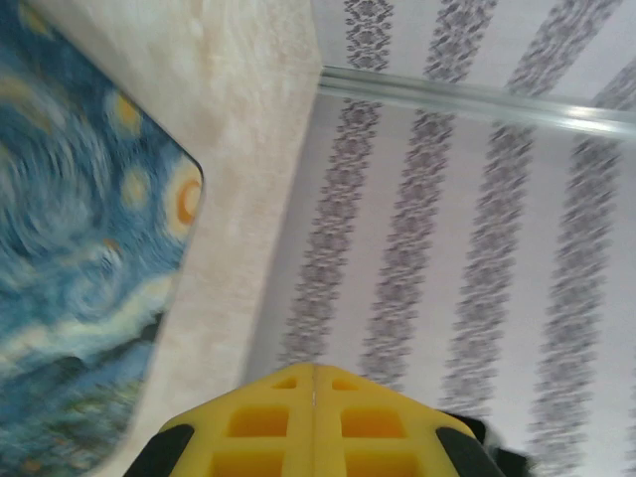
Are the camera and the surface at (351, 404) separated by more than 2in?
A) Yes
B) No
A
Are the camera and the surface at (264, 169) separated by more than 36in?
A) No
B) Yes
A
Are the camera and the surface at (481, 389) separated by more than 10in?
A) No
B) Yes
B
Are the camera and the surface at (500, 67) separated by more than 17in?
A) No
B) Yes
B
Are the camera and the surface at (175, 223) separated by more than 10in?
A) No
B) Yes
A
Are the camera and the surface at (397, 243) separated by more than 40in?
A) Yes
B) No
B
